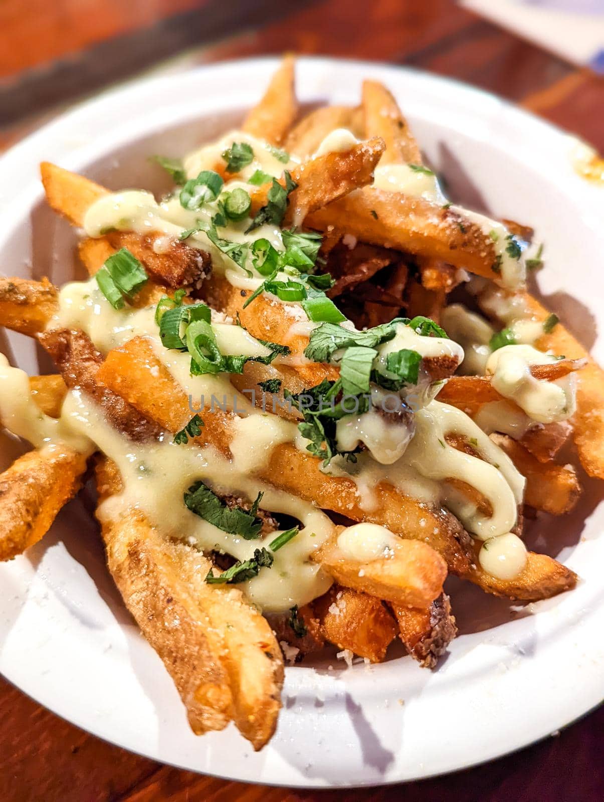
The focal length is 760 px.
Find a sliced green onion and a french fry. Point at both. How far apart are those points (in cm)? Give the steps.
Sliced green onion: at (127, 272), depth: about 19.4 cm
French fry: at (280, 459), depth: about 17.6 cm
Difference in the image plane: about 6.2 cm
Depth difference = 19.4 - 17.6 = 1.8 cm
Total distance = sqrt(difference in the image plane^2 + depth difference^2) = sqrt(6.2^2 + 1.8^2) = 6.5 cm
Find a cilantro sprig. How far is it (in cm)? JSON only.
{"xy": [224, 512], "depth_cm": 17.9}
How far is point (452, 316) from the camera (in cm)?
22.3
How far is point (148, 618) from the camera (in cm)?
16.2
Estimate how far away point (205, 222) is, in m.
0.204
